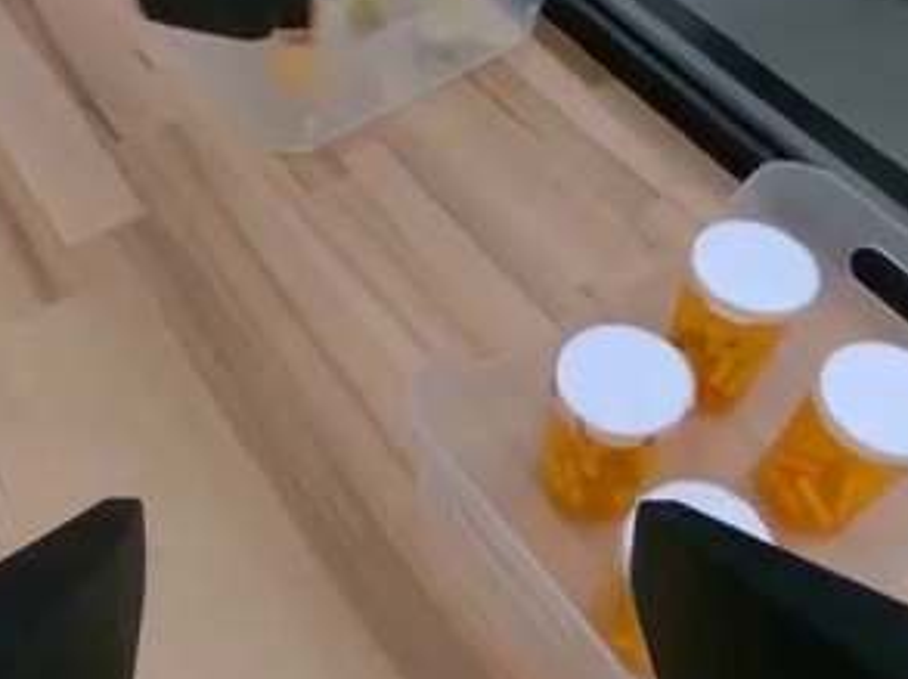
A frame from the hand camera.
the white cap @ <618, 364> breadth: 0.043 m.
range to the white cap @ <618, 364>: 0.337 m.
